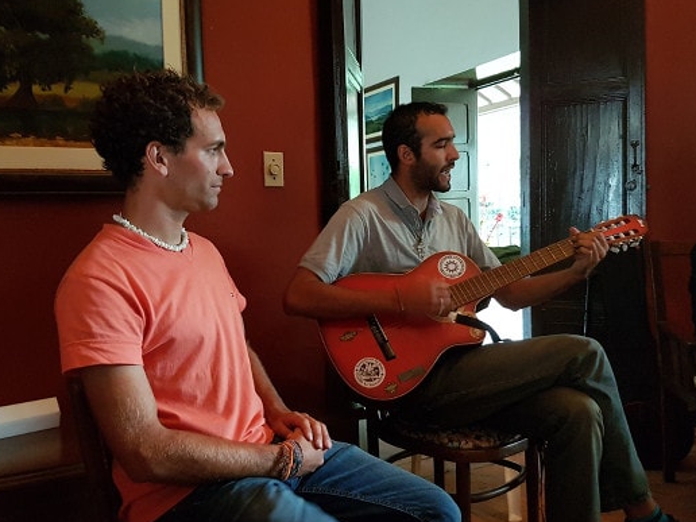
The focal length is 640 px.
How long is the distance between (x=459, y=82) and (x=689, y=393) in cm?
315

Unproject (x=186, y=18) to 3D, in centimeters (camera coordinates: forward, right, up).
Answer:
(181, -46, 69)

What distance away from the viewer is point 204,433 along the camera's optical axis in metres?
1.01

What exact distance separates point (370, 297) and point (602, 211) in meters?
1.62

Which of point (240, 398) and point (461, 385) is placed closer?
point (240, 398)

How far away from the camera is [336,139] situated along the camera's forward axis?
2030 mm

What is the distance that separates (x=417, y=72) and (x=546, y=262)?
351 cm

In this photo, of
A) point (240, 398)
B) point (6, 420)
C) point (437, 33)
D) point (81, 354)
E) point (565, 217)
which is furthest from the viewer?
point (437, 33)

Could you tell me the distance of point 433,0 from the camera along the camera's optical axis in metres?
4.61

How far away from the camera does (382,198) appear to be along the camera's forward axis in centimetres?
183

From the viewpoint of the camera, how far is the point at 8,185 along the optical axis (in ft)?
5.27

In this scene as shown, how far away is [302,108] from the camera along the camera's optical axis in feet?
6.70

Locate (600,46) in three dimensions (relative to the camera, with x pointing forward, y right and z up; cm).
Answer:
(276, 109, 92)

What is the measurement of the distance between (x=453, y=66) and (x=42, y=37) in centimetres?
332

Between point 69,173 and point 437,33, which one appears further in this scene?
point 437,33

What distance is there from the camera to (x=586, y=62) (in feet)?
9.15

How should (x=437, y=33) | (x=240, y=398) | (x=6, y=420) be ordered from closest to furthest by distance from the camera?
(x=240, y=398)
(x=6, y=420)
(x=437, y=33)

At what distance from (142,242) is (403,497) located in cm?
63

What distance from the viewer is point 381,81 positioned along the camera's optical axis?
5303 millimetres

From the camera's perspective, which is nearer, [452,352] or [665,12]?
[452,352]

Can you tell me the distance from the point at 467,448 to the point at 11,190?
4.22 feet

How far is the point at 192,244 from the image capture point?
1.21 metres

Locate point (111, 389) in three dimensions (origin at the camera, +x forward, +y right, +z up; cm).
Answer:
(90, -33, -18)
